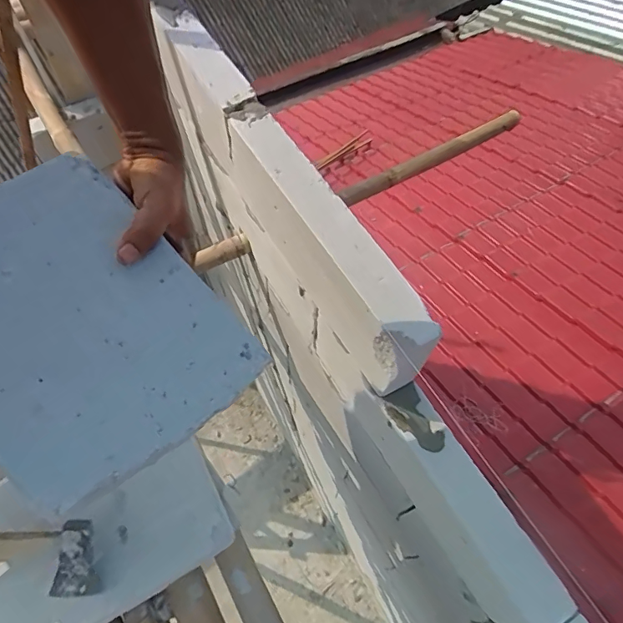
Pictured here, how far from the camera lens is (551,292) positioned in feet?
8.080

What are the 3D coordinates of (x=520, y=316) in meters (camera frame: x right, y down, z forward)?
(1.073, 0.028, 2.395)

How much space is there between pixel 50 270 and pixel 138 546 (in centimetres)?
36.1

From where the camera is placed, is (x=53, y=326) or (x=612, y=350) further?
(x=612, y=350)

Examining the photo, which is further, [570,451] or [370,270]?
[570,451]

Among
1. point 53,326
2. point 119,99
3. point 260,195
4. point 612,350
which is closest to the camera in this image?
point 53,326

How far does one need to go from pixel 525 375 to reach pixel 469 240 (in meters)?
0.946

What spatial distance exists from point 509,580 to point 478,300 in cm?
196.6

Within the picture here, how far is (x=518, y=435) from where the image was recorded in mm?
1979

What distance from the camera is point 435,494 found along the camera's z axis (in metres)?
0.760

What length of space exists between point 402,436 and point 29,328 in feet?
1.937

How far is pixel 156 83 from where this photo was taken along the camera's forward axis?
15.91 inches

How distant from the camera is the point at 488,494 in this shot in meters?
0.722

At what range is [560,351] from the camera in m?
2.227

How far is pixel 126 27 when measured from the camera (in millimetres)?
372

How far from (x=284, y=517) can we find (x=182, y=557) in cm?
184.2

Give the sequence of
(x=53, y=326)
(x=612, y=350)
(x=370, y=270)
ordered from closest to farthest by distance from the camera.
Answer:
(x=53, y=326), (x=370, y=270), (x=612, y=350)

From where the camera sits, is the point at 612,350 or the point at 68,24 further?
the point at 612,350

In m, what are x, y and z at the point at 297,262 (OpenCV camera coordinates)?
(-0.025, -0.089, 0.849)

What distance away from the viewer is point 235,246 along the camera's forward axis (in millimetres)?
1124

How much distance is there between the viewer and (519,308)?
2.422m

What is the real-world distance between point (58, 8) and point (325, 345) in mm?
689

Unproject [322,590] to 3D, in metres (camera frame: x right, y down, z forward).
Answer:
(0.051, 1.255, 2.104)
